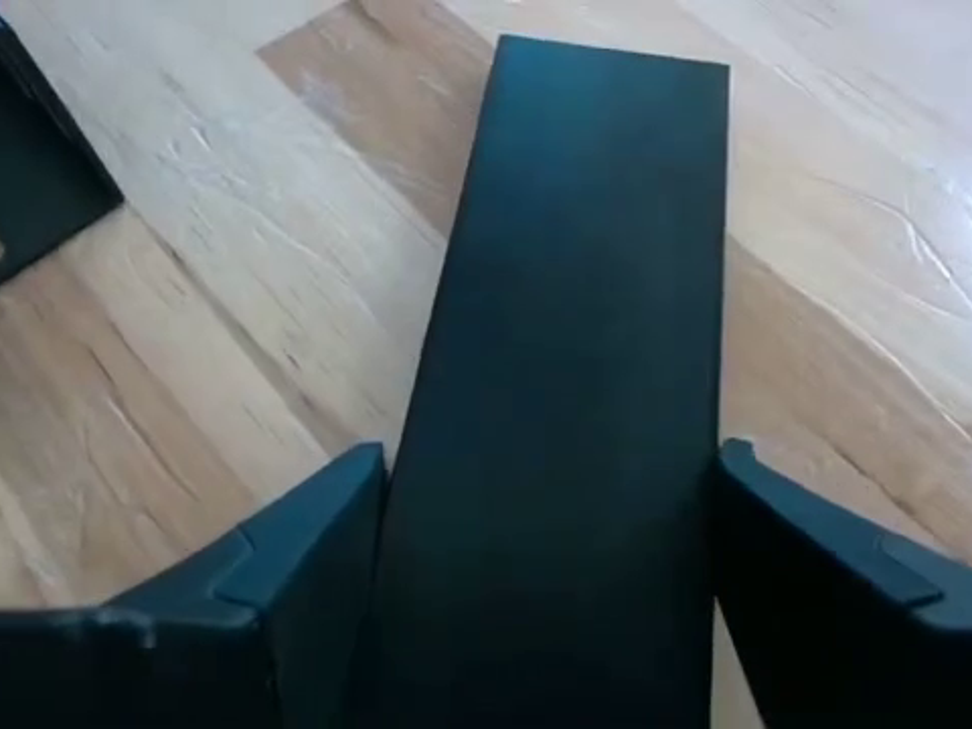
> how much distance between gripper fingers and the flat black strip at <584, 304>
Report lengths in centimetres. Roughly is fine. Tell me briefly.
My estimate: 3 cm.
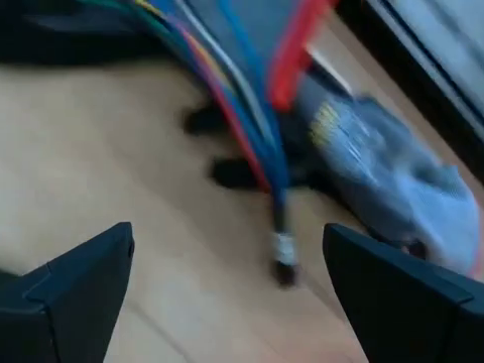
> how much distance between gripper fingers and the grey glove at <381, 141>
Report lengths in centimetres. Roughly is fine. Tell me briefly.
My estimate: 12 cm.
